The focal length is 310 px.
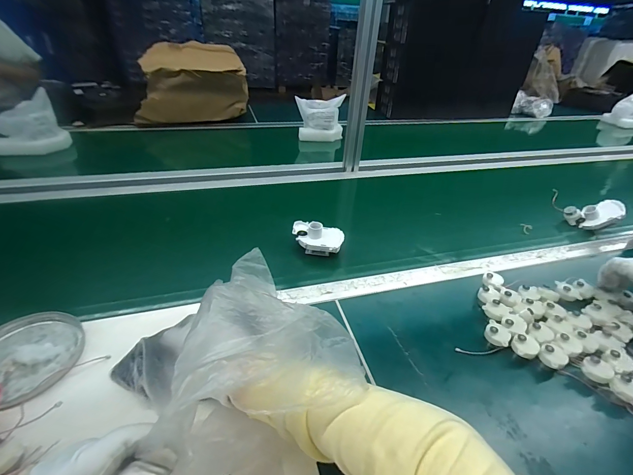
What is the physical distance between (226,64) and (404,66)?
72.5 centimetres

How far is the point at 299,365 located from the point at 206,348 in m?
0.084

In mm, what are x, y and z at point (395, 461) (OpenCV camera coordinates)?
(57, 161, 224)

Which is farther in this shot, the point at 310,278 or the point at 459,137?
the point at 459,137

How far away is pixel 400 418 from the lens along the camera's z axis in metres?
0.243

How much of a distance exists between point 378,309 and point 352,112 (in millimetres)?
563

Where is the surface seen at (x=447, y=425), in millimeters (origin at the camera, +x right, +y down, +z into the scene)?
(97, 140, 232)

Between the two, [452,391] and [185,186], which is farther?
[185,186]

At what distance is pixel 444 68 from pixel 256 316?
4.879 feet

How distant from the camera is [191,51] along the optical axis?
1206 mm

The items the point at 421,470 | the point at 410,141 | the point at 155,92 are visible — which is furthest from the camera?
the point at 410,141

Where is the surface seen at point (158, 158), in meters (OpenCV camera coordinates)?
(-0.580, -0.289, 1.142)

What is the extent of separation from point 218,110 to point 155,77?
0.232 m

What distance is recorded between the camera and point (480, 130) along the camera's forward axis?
1644mm

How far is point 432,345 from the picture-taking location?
1.485 ft

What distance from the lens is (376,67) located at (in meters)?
1.483

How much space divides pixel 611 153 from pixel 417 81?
31.04 inches

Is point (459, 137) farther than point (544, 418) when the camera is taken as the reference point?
Yes

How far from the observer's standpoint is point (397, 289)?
0.546 meters

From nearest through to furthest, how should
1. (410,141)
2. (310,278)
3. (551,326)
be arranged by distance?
(551,326) → (310,278) → (410,141)

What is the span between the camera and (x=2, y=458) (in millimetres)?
291

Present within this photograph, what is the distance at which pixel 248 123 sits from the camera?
4.295ft

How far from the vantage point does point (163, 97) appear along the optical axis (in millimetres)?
1093
